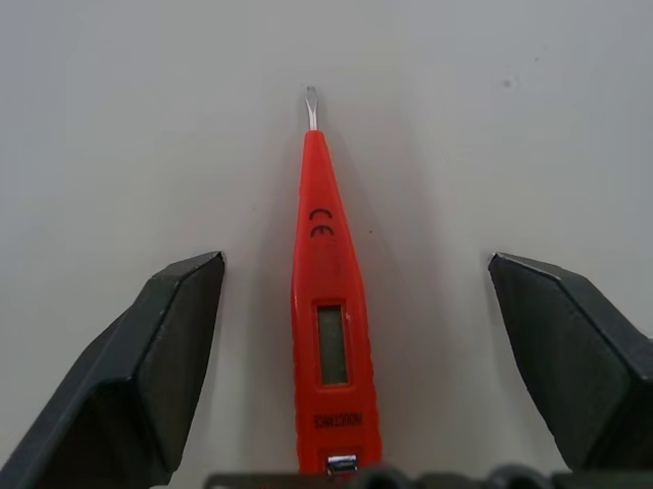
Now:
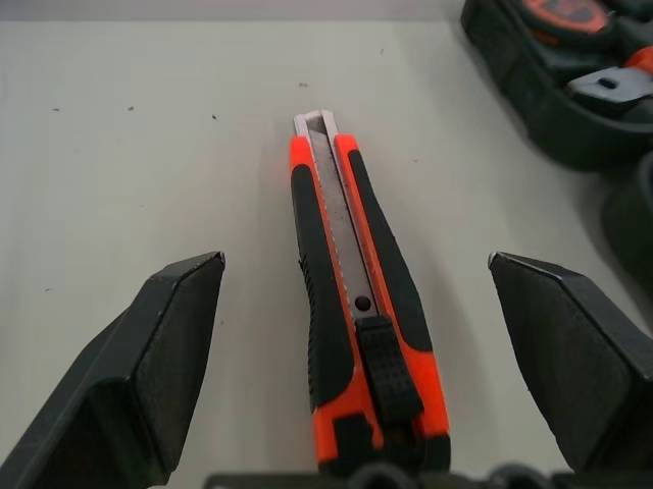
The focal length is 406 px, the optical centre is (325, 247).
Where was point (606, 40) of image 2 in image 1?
out of view
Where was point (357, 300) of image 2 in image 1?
moved
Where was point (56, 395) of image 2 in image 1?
on the gripper
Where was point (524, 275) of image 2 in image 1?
on the gripper
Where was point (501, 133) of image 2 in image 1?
out of view
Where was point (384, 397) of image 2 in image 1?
moved
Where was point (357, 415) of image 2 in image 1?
moved
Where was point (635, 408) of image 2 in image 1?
on the gripper
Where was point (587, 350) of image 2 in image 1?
on the gripper
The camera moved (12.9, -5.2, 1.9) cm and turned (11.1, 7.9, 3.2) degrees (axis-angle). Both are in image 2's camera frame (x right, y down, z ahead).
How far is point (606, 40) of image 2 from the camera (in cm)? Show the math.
Match in image 1: out of view, so can't triangulate
Depth ~ 19.3 cm
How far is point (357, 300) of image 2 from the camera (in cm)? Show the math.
Match in image 1: it moved, so can't triangulate
Depth ~ 10.6 cm
